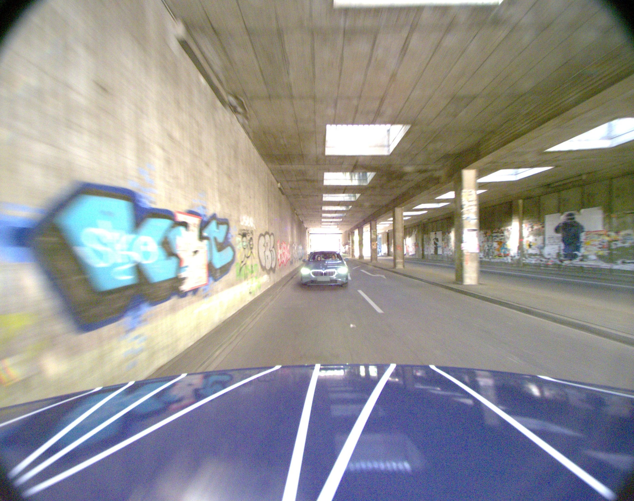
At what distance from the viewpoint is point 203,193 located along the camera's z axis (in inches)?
159

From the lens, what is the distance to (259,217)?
782cm

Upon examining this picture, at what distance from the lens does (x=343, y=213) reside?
2045 cm

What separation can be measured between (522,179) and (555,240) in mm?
4701

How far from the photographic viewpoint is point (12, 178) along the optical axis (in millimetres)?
1545

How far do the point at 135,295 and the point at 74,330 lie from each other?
2.07ft

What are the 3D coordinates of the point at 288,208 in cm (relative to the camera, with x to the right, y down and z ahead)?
(-200, -300, 1484)

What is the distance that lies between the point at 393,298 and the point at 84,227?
721 centimetres

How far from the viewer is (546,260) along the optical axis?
43.4 ft

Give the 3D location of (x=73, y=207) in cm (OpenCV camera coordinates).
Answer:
(-211, -39, 192)

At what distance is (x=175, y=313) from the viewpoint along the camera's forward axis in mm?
3208

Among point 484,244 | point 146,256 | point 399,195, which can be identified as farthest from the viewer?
point 484,244

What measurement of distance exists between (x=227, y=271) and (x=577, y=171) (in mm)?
15438

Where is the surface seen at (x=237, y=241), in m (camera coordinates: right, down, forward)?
(-2.03, -0.30, 5.59)

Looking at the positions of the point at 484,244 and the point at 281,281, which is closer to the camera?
the point at 281,281

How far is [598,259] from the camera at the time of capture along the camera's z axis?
35.2ft

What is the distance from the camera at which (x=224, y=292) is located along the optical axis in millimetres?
4818

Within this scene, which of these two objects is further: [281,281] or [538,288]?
[281,281]

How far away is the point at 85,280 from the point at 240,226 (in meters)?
3.96

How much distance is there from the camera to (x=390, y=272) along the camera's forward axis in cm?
1417

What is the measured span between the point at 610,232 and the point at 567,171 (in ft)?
11.5

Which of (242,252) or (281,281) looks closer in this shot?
(242,252)

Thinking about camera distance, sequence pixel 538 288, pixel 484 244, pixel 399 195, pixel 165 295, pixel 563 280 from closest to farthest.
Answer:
pixel 165 295
pixel 538 288
pixel 563 280
pixel 399 195
pixel 484 244
